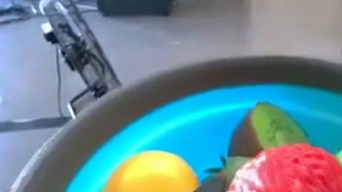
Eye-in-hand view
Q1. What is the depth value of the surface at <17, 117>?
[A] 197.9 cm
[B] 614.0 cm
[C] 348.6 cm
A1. [A]

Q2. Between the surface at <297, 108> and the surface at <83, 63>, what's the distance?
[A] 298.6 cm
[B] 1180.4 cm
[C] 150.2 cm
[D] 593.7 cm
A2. [C]

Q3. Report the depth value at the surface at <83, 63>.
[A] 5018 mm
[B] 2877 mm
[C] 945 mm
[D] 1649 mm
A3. [D]

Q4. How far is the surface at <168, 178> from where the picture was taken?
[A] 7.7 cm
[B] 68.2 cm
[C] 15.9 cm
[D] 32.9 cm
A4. [C]

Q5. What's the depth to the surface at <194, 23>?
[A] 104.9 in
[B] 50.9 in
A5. [A]

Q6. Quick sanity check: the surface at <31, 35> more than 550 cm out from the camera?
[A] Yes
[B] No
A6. [B]

